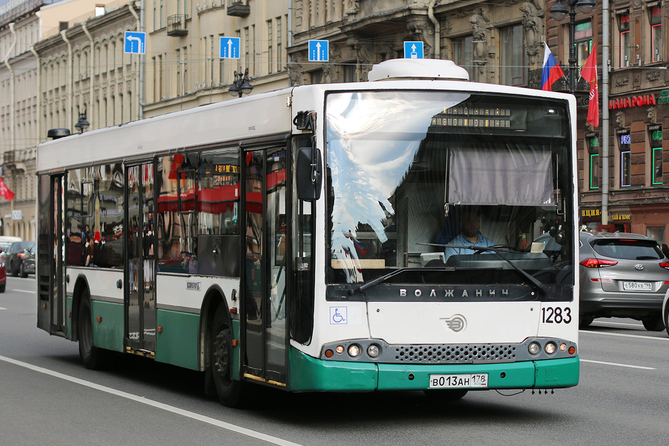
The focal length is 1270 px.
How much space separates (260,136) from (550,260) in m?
2.61

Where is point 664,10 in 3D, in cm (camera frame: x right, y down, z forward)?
(979, -631, 3773)

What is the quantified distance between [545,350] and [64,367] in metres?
7.23

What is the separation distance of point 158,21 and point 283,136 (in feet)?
209

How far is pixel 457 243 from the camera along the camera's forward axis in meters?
9.85

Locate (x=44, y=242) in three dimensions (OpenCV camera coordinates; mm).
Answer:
(-3865, 263, 16892)

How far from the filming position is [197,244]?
11940 millimetres

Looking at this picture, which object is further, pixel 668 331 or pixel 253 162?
pixel 668 331

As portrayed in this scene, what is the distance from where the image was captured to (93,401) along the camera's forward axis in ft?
38.9

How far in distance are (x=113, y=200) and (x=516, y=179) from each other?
19.1 ft

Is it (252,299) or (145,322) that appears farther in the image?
(145,322)

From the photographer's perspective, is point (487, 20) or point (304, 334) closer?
point (304, 334)

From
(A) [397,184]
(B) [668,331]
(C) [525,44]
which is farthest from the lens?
(C) [525,44]

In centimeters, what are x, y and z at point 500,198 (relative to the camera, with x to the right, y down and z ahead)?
(130, -19, 990)

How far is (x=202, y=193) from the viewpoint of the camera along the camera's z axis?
11.8m

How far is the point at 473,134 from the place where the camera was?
9942 mm

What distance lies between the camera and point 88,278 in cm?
1517

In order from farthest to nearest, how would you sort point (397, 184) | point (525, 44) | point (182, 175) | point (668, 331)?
point (525, 44), point (668, 331), point (182, 175), point (397, 184)

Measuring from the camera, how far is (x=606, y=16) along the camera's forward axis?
129 feet

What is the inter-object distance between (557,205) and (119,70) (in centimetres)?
6960

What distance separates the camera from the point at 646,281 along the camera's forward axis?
2196cm

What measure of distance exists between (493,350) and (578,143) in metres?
31.0

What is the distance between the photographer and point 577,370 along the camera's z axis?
10.2 m
